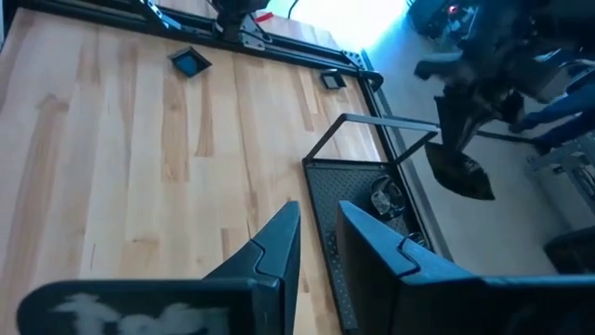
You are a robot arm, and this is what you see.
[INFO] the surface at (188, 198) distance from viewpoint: 47.3cm
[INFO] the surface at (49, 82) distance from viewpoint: 47.4cm
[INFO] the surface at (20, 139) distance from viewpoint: 41.7cm
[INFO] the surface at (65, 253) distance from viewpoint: 37.3cm
